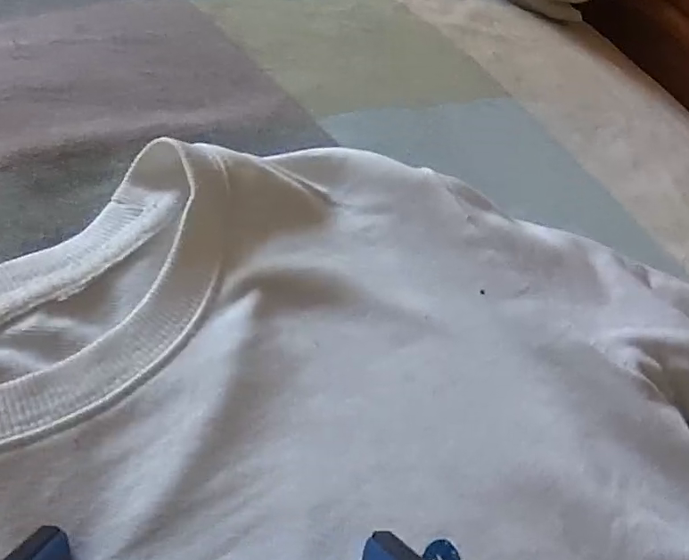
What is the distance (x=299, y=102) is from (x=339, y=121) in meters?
0.021

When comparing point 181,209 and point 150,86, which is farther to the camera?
point 150,86

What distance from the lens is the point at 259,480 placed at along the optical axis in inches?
6.51

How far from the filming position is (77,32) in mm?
294

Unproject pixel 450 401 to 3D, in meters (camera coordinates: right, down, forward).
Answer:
(0.034, 0.038, 0.208)

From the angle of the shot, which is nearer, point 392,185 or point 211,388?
point 211,388

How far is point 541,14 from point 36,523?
2.002 feet

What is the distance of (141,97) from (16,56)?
65mm

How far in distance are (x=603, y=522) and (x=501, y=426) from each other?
4.8cm

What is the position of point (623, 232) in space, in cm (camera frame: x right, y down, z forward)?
(15.4, -3.0, 34.2)

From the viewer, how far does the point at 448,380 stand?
0.214 m

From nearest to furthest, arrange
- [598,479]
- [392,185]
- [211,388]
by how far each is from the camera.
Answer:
1. [211,388]
2. [598,479]
3. [392,185]

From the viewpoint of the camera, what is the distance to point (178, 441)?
16.4cm

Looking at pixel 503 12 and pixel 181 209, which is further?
pixel 503 12

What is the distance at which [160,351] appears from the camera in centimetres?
18.1

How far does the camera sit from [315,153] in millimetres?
270

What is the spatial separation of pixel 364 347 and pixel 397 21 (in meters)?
0.301

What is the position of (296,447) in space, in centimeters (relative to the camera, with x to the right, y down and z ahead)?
(-1.3, 4.5, 17.6)

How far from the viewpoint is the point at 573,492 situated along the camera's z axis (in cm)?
20.0

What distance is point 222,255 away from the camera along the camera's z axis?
21.3 cm

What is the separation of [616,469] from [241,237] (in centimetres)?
15.3

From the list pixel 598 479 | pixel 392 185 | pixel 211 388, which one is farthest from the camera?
pixel 392 185

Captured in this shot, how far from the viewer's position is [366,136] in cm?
30.8
